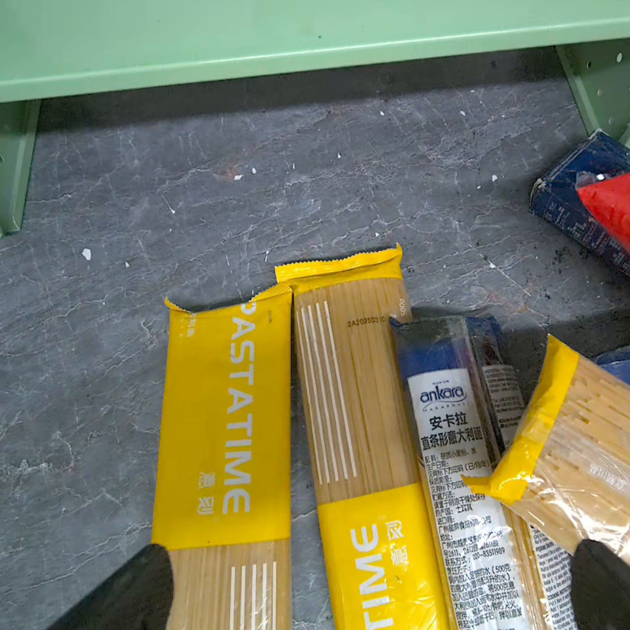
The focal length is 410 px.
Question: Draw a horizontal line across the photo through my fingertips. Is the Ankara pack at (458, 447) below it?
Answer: no

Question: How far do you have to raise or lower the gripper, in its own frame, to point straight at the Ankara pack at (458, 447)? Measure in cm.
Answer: down 6.6cm

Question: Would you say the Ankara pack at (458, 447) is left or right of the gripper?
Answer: right

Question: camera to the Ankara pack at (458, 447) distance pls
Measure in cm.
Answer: approximately 23.1cm

